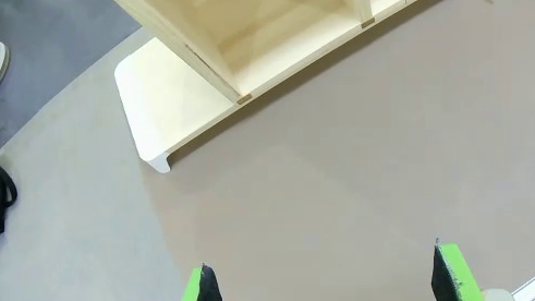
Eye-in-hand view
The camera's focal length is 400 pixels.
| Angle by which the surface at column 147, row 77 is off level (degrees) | 3 |
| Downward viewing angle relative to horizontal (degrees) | 66 |
